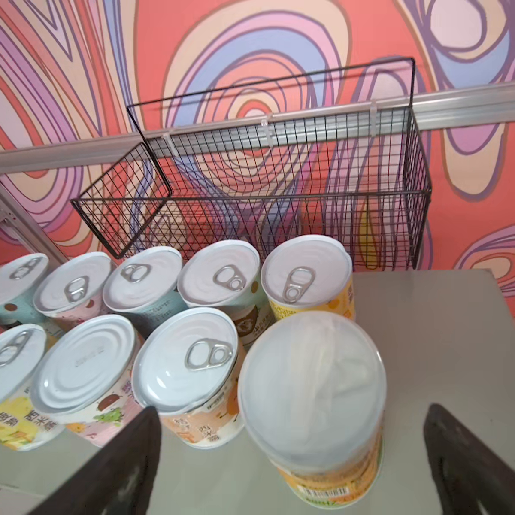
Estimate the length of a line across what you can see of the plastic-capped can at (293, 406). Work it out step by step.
True size ≈ 6.8 cm
Endpoints: (239, 402), (383, 415)
Apparent size = √((383 − 239)² + (415 − 402)²) = 145 px
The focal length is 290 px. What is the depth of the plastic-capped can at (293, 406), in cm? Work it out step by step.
Distance from the camera = focal length × true size / apparent size = 290 × 6.8 / 145 = 13.6 cm
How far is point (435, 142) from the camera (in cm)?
38.5
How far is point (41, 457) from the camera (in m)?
0.235
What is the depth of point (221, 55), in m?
0.378
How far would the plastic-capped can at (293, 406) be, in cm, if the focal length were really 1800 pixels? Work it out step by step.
Distance from the camera = focal length × true size / apparent size = 1800 × 6.8 / 145 = 84.4 cm
